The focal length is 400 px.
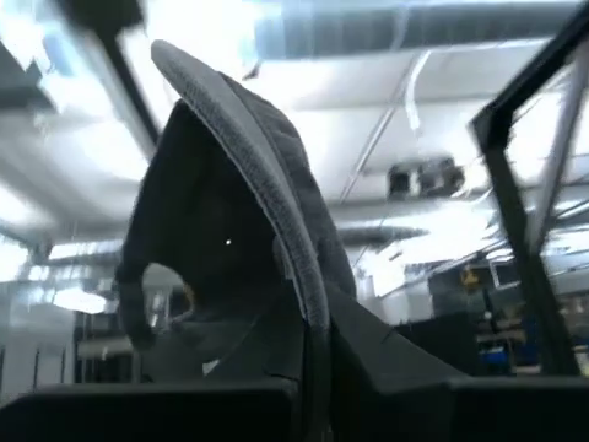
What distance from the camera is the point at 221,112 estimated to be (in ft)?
0.277

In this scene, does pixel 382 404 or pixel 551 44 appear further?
pixel 551 44

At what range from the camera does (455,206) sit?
180.91 inches

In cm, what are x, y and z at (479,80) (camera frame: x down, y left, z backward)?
(-100.5, -131.4, -294.5)

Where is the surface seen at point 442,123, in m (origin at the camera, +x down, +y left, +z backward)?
(-0.808, -1.217, -3.395)

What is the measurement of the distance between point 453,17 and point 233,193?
196.7cm

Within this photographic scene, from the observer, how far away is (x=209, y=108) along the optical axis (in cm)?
8.5

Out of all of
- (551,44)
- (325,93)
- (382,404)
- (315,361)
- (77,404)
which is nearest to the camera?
(77,404)

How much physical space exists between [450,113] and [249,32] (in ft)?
6.929

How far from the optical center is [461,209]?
15.068 feet

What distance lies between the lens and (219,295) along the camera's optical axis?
5.68 inches

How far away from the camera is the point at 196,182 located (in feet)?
0.443

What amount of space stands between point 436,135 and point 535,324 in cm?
320.7

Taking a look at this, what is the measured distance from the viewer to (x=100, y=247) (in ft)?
13.821

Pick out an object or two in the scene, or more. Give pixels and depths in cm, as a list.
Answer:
- cloth (301, 350): 6.9 cm
- hat (236, 233): 13.9 cm

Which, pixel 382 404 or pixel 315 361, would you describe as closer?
pixel 382 404

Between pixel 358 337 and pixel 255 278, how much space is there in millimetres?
73

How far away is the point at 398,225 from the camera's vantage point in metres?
4.616
